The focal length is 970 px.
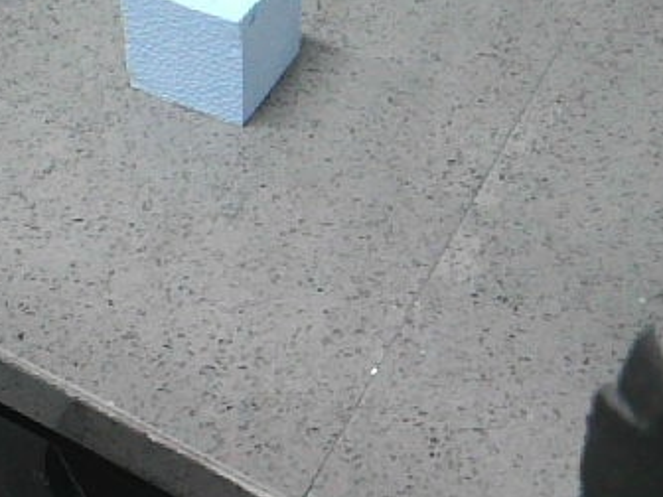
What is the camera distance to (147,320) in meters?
0.366

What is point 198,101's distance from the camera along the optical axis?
0.435 metres

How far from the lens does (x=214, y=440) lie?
1.103ft

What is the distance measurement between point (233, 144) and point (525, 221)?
13.0 centimetres

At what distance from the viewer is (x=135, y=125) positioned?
0.433 m

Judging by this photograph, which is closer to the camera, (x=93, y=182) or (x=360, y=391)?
(x=360, y=391)

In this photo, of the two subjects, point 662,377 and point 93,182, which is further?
point 93,182

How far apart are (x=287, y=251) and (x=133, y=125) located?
0.328 ft

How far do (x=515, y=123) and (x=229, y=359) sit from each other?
0.181 metres

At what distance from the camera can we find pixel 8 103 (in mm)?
437

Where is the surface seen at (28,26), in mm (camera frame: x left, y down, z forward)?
(151, -111, 473)

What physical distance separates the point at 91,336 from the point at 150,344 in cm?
2.2

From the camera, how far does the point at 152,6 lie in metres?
0.403

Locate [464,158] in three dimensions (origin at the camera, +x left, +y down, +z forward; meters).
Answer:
(-0.059, -0.040, 0.433)

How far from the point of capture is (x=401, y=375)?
0.359m

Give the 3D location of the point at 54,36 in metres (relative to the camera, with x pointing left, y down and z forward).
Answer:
(0.137, -0.105, 0.468)

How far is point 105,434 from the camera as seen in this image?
0.351 metres

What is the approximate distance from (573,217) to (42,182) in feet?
0.737

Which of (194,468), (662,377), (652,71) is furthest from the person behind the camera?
(652,71)

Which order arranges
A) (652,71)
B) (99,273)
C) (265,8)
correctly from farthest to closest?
(652,71)
(265,8)
(99,273)

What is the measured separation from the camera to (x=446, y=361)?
364 millimetres

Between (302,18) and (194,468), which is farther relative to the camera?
(302,18)

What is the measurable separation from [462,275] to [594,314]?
5.1 centimetres
